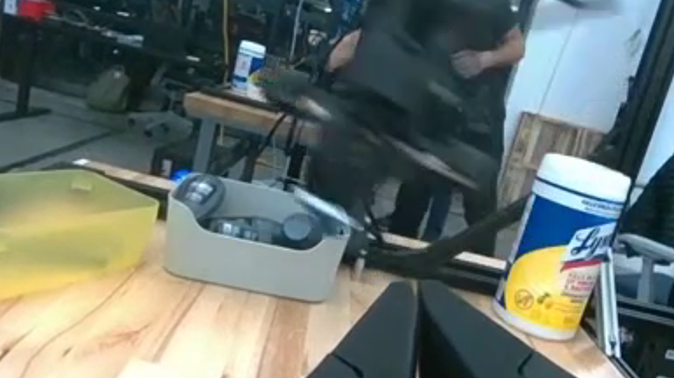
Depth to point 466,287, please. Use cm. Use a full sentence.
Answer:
In camera coordinates, point 466,287 has a depth of 78.5 cm.
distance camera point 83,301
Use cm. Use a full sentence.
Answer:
Point 83,301 is at a depth of 51.6 cm.
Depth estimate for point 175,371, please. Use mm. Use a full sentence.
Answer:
Along the camera's viewing axis, point 175,371 is 445 mm out.
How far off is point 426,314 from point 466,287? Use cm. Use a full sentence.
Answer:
The segment joining point 466,287 and point 426,314 has a length of 72.6 cm.
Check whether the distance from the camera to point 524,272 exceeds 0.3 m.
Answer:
Yes
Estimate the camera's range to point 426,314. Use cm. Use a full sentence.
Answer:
The camera sees point 426,314 at a depth of 8.9 cm.
